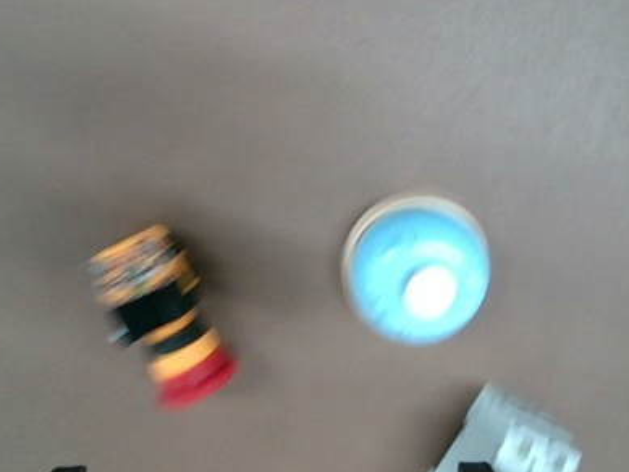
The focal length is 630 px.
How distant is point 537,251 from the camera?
0.289 m

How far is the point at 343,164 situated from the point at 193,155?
67 millimetres

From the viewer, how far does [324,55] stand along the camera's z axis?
267mm

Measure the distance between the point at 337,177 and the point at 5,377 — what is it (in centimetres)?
19.3

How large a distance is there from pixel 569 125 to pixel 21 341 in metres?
0.276

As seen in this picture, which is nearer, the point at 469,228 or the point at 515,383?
the point at 469,228

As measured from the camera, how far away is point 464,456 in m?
0.291

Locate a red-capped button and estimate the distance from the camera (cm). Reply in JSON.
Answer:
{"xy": [162, 314], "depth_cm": 26.8}

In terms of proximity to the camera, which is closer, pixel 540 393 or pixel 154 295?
pixel 154 295

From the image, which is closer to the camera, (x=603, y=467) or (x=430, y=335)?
(x=430, y=335)

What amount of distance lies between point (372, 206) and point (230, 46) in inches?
3.66

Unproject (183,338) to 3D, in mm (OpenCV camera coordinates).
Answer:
(-57, 45, 272)

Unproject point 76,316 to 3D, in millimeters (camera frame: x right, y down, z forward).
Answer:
(-114, 39, 300)

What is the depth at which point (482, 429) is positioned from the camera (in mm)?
289

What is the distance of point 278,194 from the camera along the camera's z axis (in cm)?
28.3

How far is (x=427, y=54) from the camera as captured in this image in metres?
0.266

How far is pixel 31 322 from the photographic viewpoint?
0.301 metres

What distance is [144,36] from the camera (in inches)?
10.46
